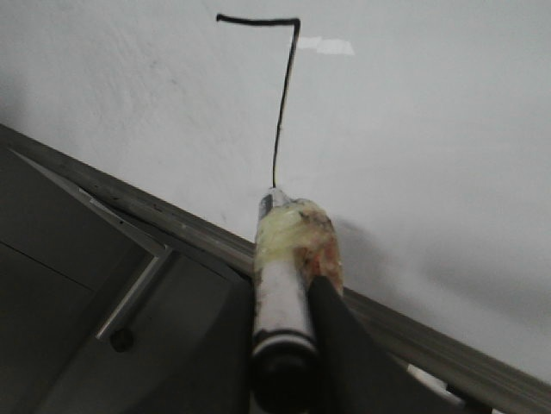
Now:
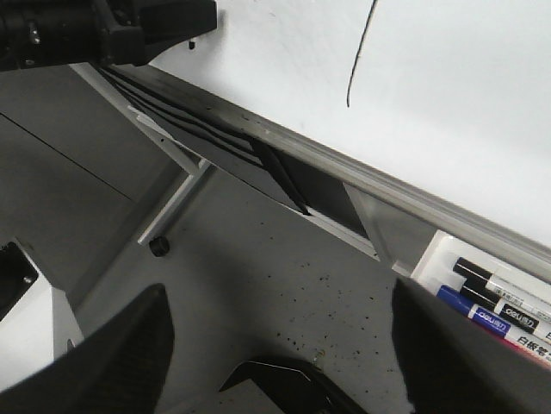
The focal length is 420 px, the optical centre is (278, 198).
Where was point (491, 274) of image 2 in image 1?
hidden
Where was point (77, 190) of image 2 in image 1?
[24, 284]
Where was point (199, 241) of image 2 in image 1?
[166, 330]
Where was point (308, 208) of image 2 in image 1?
hidden
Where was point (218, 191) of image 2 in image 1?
[186, 273]
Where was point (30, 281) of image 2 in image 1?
out of view
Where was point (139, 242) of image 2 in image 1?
[97, 337]
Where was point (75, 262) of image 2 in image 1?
[24, 366]
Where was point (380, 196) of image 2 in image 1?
hidden
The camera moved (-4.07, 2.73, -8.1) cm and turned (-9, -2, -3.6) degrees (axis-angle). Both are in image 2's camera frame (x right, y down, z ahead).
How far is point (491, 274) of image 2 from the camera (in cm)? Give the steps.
In image 1: hidden, so can't triangulate
Depth by eye ≈ 38.1 cm
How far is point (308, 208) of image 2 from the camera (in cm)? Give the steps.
In image 1: hidden, so can't triangulate
Depth by eye ≈ 72.8 cm
